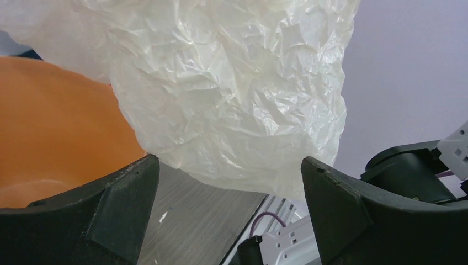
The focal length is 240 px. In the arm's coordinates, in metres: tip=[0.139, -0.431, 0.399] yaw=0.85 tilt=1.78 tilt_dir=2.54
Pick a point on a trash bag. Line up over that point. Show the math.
Trash bag: at (223, 93)
Going straight down, the gripper lands at: (229, 162)
Offset right in the image ≈ -0.023 m
Offset up in the image ≈ 0.014 m
Image right, in the arm's axes = (cos(yaw), sin(yaw)) = (cos(0.85), sin(0.85)) = (0.660, 0.751)
Image up, in the arm's axes = (-sin(yaw), cos(yaw)) = (-0.751, 0.660)
Move = offset right * image right + offset up * image up = -0.023 * (0.660, 0.751) + 0.014 * (-0.751, 0.660) = (-0.026, -0.008) m
New position = tip + move = (0.139, -0.431) + (-0.026, -0.008) = (0.113, -0.439) m
Distance to move = sqrt((-0.026)^2 + (-0.008)^2) = 0.027 m
Lined up to begin with (within 0.02 m)? 0.027 >= 0.02, so no
